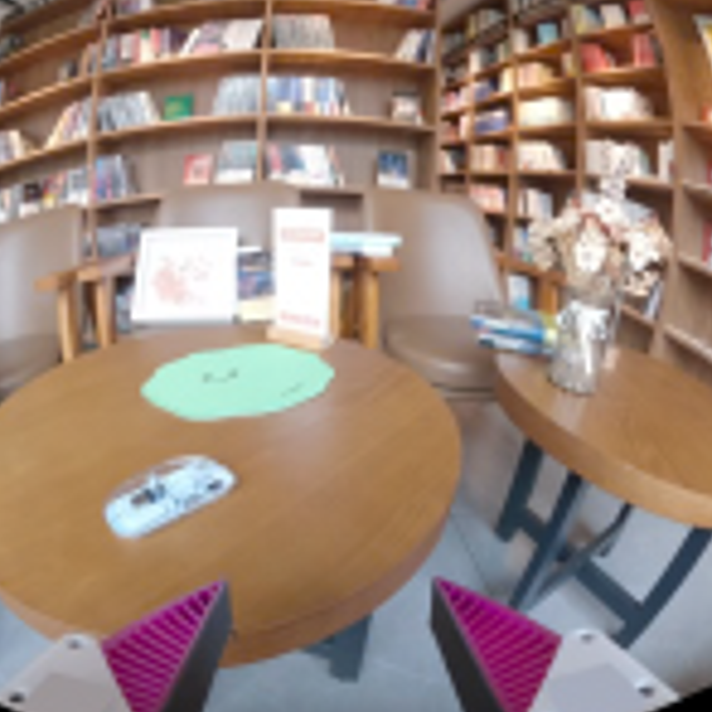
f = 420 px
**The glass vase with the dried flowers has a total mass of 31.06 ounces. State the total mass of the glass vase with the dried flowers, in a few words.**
31.06 ounces

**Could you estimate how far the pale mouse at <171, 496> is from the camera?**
29.1 centimetres

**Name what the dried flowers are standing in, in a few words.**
a clear glass vase

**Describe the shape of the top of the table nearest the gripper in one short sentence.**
The tabletop is round.

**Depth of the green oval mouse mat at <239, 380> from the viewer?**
53.7 centimetres

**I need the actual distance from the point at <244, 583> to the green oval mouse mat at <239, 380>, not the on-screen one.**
32.6 centimetres

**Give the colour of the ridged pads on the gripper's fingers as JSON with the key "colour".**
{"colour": "magenta"}

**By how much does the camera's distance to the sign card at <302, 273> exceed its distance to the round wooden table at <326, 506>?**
32.6 centimetres

